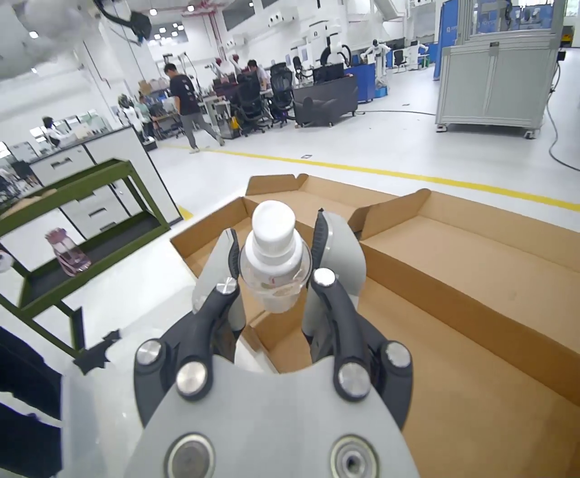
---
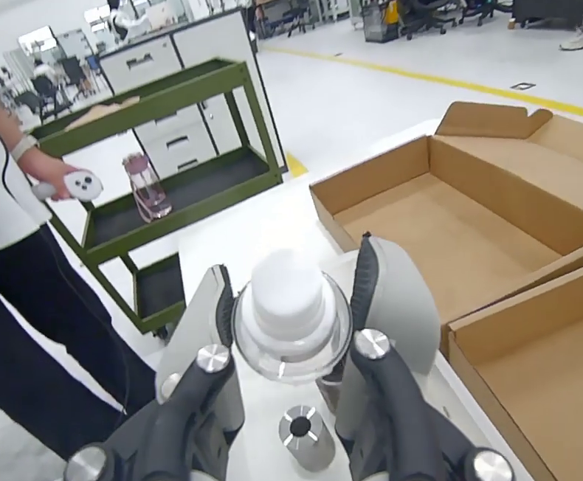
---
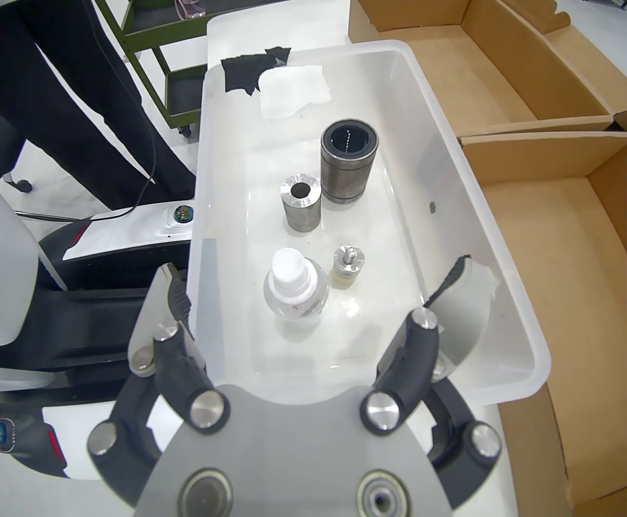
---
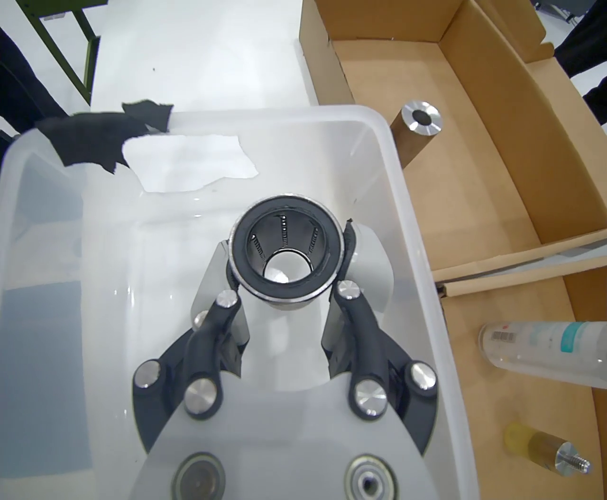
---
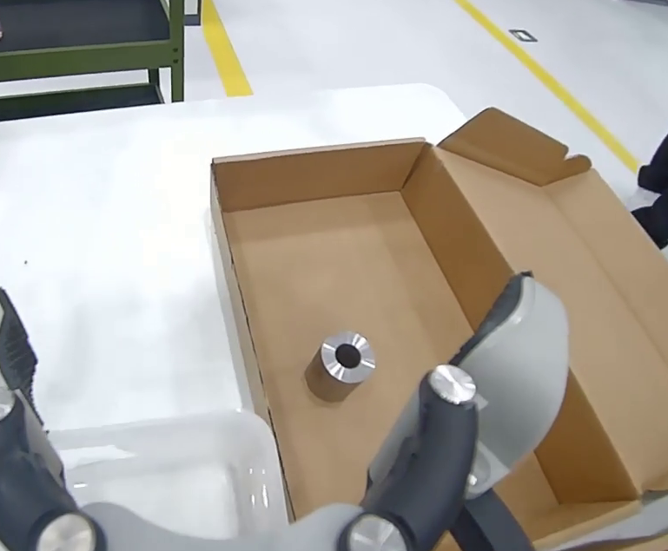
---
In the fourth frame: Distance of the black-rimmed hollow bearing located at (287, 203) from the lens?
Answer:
Roughly 0.11 m.
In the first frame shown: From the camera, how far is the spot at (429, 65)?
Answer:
4.11 m from the camera.
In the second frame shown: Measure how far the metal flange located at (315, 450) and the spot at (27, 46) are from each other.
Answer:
About 6.74 m.
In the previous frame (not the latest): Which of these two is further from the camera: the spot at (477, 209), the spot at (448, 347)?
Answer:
The spot at (477, 209), I'd say.
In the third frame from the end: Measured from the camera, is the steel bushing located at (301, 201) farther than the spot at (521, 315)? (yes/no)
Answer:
Yes
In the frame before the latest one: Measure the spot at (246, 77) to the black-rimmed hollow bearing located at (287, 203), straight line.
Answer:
About 0.22 m.
